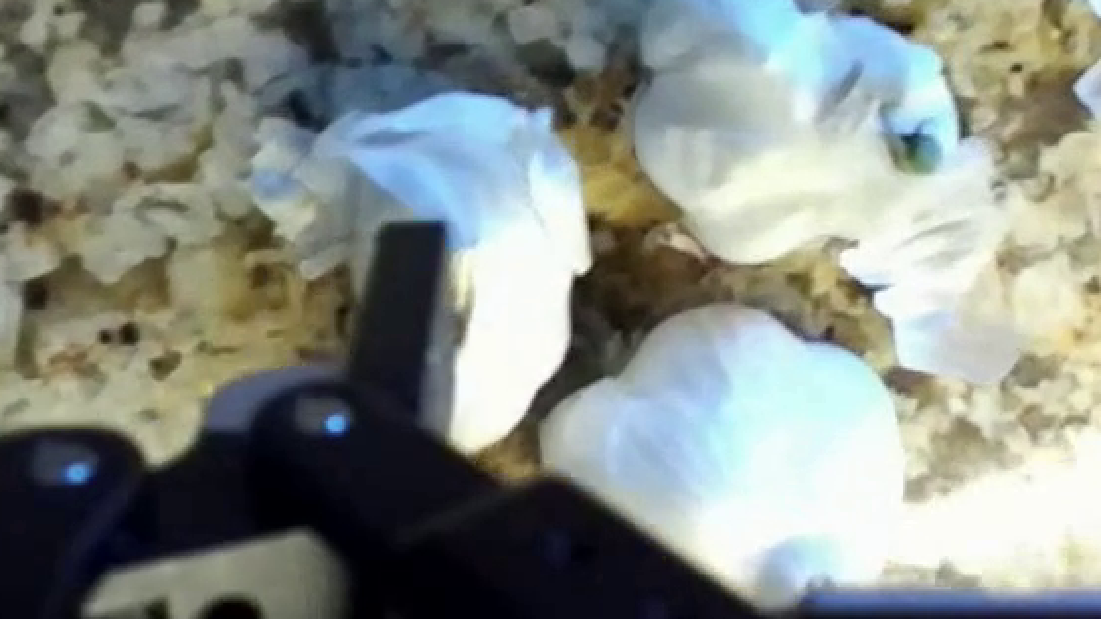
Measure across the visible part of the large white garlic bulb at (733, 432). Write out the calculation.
True span: about 5.1 cm
Endpoints: (628, 365), (894, 536)
Apparent span = sqrt((894 - 628)^2 + (536 - 365)^2) = 316 px
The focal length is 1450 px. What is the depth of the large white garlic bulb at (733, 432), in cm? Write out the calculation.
Distance from the camera = focal length * true span / apparent span = 1450 * 5.1 / 316 = 23.4 cm
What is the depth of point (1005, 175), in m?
0.257
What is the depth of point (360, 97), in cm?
24.9
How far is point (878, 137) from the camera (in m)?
0.209
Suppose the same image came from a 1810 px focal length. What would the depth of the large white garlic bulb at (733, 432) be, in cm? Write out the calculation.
Distance from the camera = focal length * true span / apparent span = 1810 * 5.1 / 316 = 29.2 cm
